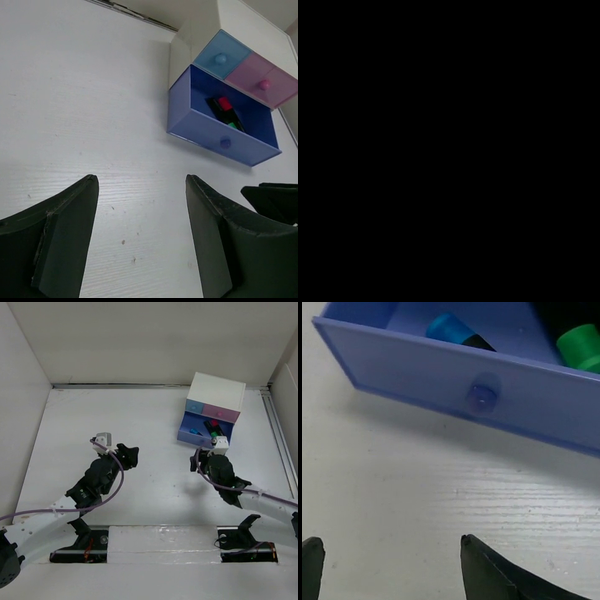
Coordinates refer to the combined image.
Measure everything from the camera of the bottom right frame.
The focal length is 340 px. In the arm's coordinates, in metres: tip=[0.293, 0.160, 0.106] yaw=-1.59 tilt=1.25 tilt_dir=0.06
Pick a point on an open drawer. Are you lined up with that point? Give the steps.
Open drawer: pixel (512, 392)
Spot straight below the gripper: (426, 571)
Gap right in the picture ~ 0.065 m
Gap up in the picture ~ 0.093 m
Picture right, in the arm's axes = (cos(yaw), sin(yaw)) = (cos(-1.59), sin(-1.59)) = (-0.019, -1.000)
Picture up, in the arm's axes = (-sin(yaw), cos(yaw)) = (1.000, -0.019)
Move = gap right * picture right + gap up * picture up = 0.065 * (-0.019, -1.000) + 0.093 * (1.000, -0.019) = (0.092, -0.067) m
Target = tip + move = (0.293, 0.160) + (0.092, -0.067) = (0.385, 0.093) m
Distance to move = sqrt(0.092**2 + (-0.067)**2) = 0.114 m
Lined up (within 0.02 m)? 0.114 >= 0.02, so no
